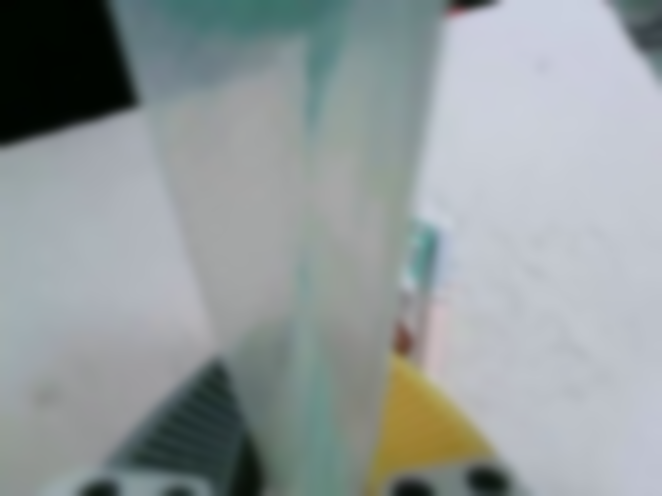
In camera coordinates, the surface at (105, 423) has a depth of 0.253 m.
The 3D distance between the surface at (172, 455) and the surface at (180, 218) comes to 0.319 m.
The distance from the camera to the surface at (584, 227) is 0.347 m.
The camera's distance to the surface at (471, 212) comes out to 0.363 m.
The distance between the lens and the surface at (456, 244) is 0.340 m.
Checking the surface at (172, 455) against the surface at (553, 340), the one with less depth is the surface at (172, 455).
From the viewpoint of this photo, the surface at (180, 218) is 0.364 m away.
